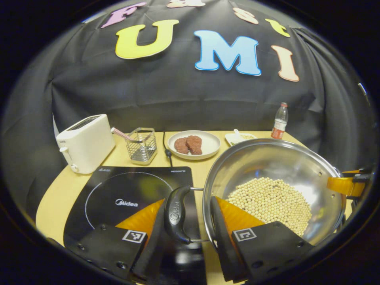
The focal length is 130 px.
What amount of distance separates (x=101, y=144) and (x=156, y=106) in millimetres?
332

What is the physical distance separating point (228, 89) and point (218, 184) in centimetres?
55.4

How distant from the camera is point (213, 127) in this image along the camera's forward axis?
66.4 centimetres

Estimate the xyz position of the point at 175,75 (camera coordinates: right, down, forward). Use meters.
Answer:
(-0.066, -0.359, 0.521)

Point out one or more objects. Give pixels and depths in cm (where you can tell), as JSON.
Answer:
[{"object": "white toaster", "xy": [85, 143], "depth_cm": 30.6}, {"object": "white plate", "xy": [194, 144], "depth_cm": 50.6}, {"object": "wire basket", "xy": [141, 145]}, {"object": "steel pot", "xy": [274, 175], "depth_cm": 23.9}, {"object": "induction cooktop", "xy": [124, 197], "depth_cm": 22.6}]

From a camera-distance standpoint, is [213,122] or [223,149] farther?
[213,122]

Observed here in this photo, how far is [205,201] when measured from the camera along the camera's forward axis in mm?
126

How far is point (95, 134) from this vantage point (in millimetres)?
364

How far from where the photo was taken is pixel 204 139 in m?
0.561

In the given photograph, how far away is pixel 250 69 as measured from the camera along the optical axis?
50.4cm

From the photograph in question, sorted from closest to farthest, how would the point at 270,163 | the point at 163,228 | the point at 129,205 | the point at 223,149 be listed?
the point at 163,228
the point at 129,205
the point at 270,163
the point at 223,149

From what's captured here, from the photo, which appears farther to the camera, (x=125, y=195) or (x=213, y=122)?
(x=213, y=122)

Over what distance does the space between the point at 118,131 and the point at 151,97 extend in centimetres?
31.0

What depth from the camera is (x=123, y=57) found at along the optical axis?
1.391ft

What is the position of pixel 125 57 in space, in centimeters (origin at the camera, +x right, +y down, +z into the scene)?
(-31.0, -47.9, 42.7)

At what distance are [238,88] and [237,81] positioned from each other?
46 millimetres

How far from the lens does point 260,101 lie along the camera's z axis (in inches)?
22.97

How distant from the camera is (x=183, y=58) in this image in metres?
0.479
